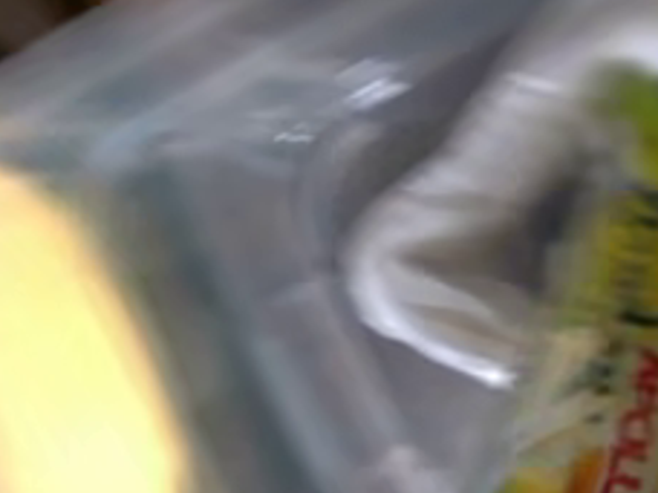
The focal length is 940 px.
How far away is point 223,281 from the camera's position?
21.7 centimetres

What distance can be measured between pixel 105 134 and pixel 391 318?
0.079 meters

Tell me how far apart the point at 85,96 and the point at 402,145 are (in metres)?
0.072

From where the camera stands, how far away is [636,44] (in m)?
0.169

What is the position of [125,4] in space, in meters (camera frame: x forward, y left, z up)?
(0.218, 0.044, 0.054)

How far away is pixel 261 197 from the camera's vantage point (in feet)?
0.701

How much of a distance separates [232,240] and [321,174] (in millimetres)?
25

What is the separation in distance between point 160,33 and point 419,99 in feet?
0.197

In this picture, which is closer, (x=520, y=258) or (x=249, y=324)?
(x=520, y=258)

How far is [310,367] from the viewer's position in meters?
0.217

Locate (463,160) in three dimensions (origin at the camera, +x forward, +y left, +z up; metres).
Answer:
(0.186, -0.027, 0.017)

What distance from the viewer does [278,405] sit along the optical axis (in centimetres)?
21.9

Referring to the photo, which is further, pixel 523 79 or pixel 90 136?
pixel 90 136

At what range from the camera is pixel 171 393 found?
0.228m

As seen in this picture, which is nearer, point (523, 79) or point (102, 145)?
point (523, 79)

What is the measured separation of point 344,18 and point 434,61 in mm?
22

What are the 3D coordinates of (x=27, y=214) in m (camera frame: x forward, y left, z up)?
(0.230, 0.067, 0.007)

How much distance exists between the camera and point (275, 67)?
0.210m

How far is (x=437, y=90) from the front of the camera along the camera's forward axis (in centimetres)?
20.1

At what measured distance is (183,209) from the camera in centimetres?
21.9

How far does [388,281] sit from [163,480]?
3.03 inches
